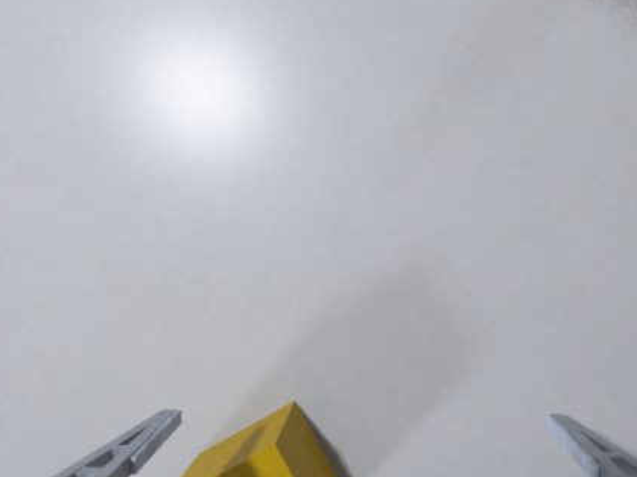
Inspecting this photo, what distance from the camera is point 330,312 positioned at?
220 millimetres

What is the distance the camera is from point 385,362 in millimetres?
219

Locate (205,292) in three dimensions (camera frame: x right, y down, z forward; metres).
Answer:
(-0.045, 0.022, 0.225)

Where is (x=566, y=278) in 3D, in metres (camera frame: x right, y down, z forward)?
(0.097, 0.016, 0.211)

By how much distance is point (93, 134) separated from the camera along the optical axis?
22.9 cm

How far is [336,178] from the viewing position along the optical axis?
0.720 ft

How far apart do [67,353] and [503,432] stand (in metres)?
0.178

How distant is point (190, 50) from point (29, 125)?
73 mm

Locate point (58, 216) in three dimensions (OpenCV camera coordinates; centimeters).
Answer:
(-10.6, -0.9, 23.1)

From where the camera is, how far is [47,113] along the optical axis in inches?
9.08

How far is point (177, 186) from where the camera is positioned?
0.741 feet

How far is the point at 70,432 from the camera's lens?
23.2 centimetres

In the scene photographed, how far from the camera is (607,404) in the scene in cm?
21.0

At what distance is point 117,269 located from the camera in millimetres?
229

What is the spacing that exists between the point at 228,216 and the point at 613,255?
0.502 feet
